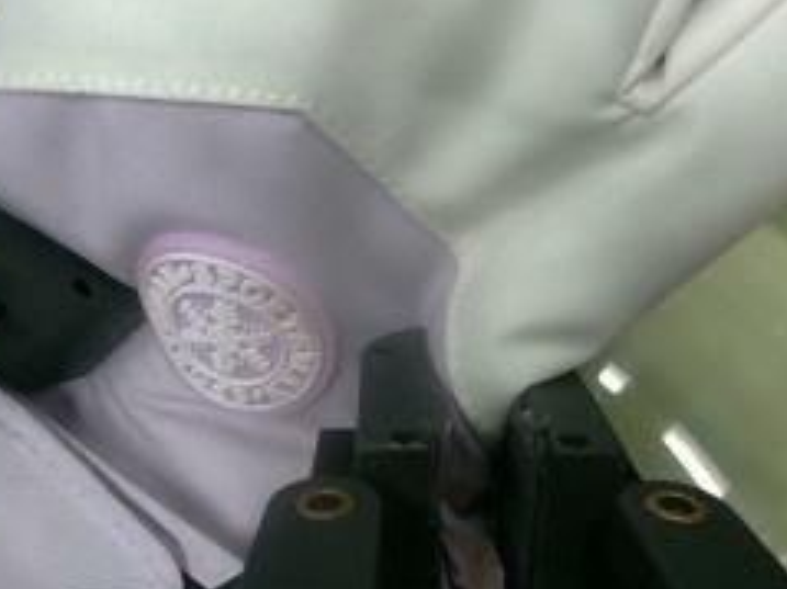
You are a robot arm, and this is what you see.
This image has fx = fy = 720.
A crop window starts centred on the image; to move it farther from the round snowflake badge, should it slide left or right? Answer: right
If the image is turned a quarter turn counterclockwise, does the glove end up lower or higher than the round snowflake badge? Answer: higher
